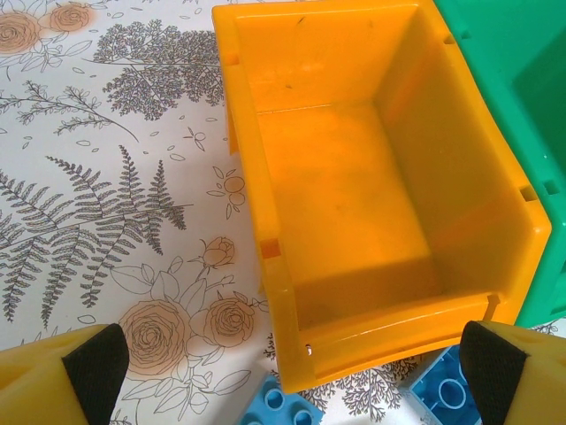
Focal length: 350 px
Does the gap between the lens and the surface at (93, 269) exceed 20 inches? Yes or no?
no
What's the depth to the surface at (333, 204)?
8.6 inches
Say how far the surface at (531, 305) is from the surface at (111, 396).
7.3 inches
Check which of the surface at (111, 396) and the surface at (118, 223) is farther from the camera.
the surface at (118, 223)
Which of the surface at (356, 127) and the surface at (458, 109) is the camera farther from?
the surface at (356, 127)
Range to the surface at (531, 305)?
6.6 inches
